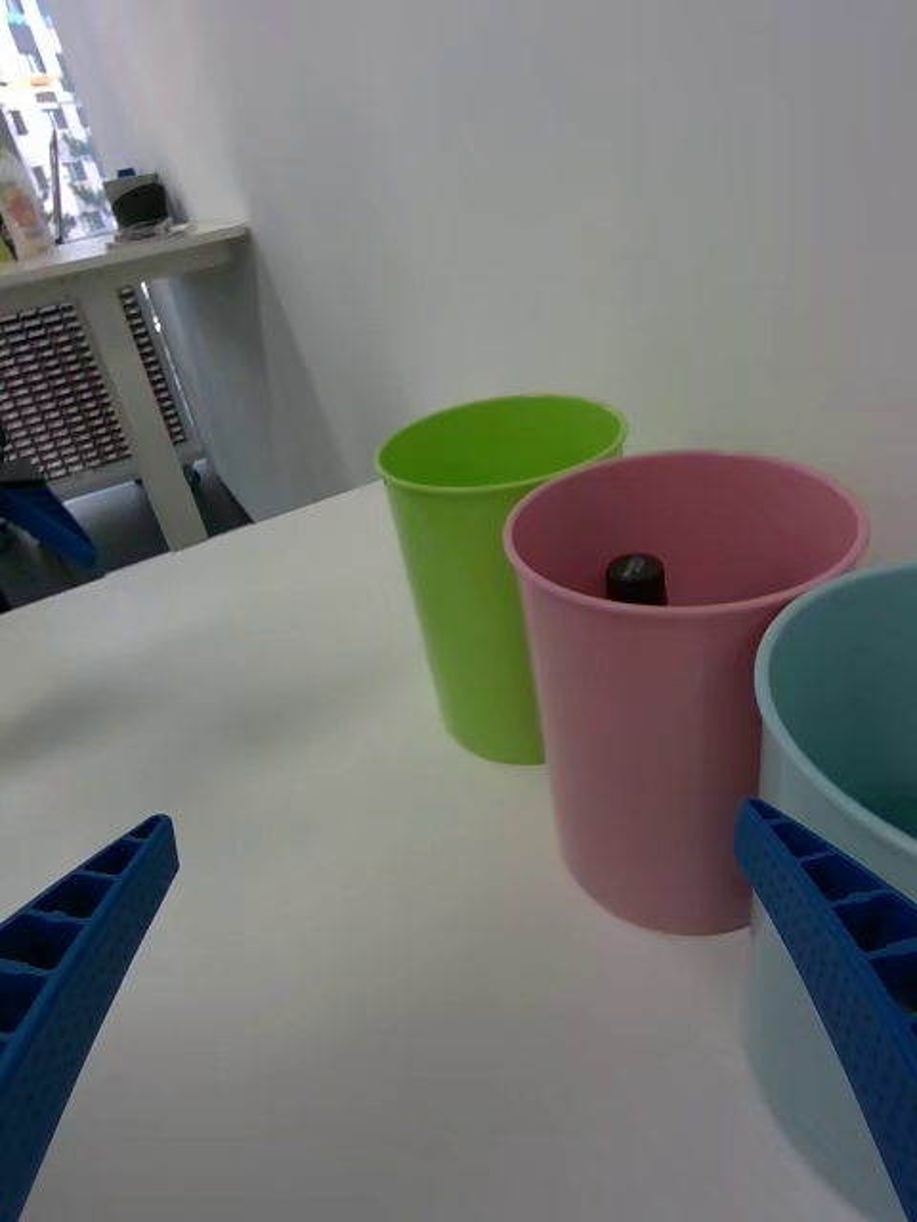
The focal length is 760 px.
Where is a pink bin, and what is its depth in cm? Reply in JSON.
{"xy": [660, 764], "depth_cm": 35.8}
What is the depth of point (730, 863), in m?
0.39
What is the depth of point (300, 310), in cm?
131.4
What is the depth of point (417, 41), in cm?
70.3
